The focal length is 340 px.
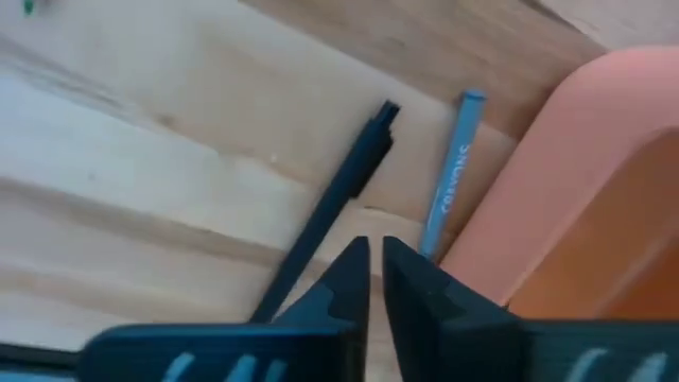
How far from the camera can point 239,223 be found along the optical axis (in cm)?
15.1

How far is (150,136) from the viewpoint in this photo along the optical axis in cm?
12.5

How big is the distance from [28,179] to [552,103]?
0.203m

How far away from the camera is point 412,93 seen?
0.131 m

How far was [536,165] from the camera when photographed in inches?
5.17

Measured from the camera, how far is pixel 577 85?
0.126 meters

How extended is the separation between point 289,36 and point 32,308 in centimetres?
17.0

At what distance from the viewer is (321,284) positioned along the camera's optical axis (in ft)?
0.237

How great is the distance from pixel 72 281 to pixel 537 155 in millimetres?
206

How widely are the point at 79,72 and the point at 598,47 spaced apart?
187mm

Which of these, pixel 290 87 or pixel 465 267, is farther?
pixel 465 267

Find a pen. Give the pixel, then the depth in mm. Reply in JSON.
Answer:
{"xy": [330, 207], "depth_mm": 145}

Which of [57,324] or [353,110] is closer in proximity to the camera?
[353,110]

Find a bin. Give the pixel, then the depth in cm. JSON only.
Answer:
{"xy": [579, 181], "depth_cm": 10.7}

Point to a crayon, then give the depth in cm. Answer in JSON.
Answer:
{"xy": [451, 196], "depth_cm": 15.8}

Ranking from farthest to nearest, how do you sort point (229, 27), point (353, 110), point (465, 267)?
point (465, 267) → point (353, 110) → point (229, 27)

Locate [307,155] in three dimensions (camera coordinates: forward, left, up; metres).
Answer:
(0.138, 0.015, 0.015)

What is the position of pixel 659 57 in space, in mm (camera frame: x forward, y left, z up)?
(107, -99, 42)

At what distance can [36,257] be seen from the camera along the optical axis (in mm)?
144

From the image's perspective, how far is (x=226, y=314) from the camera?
0.178 metres
